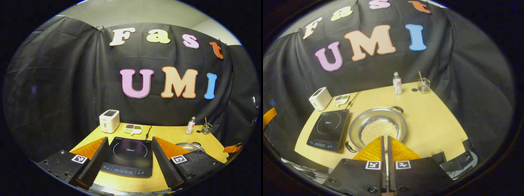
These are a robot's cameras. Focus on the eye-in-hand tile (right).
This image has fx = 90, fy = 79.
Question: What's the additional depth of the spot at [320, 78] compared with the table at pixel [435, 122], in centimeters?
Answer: Approximately 20.8 cm.

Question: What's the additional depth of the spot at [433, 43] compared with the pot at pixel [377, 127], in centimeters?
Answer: Approximately 14.0 cm.

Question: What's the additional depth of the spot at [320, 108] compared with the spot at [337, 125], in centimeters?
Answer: Approximately 18.3 cm.

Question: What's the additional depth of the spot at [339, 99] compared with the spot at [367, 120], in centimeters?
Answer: Approximately 24.6 cm.

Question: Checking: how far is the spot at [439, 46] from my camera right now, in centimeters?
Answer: Approximately 57.8 cm.

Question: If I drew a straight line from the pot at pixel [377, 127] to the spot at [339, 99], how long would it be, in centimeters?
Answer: Approximately 54.1 cm.

